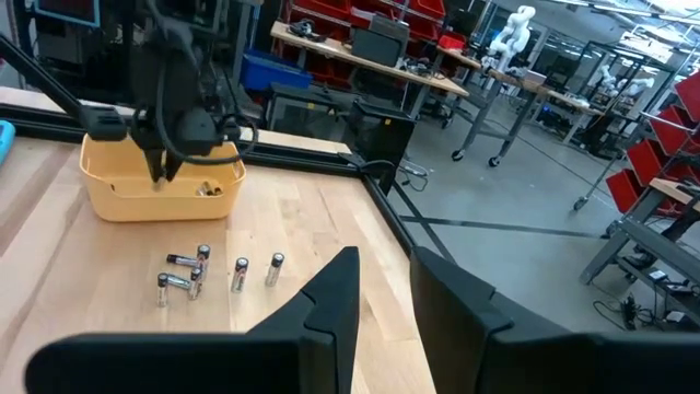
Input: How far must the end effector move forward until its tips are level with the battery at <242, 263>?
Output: 10in.
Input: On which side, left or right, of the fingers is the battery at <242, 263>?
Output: My answer: left.
